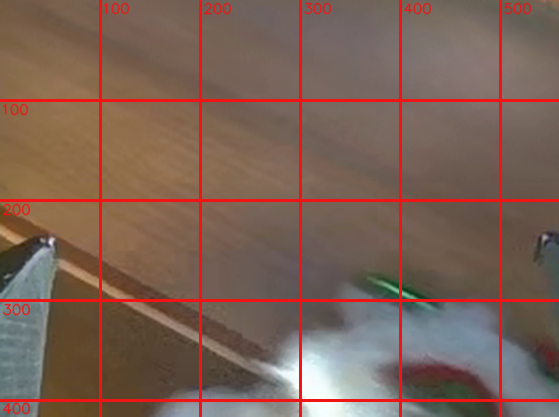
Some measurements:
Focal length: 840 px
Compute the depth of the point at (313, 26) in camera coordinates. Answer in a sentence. The point at (313, 26) sits about 12.0 in away.
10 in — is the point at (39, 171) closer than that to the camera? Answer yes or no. No
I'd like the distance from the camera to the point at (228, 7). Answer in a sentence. The depth is 12.5 in.
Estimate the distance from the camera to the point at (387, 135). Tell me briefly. 12.0 in from the camera.
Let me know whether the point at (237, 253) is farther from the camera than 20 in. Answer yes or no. No
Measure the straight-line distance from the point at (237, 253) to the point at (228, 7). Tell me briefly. Estimated: 3.9 in.
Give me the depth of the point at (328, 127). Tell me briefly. 12.4 in.
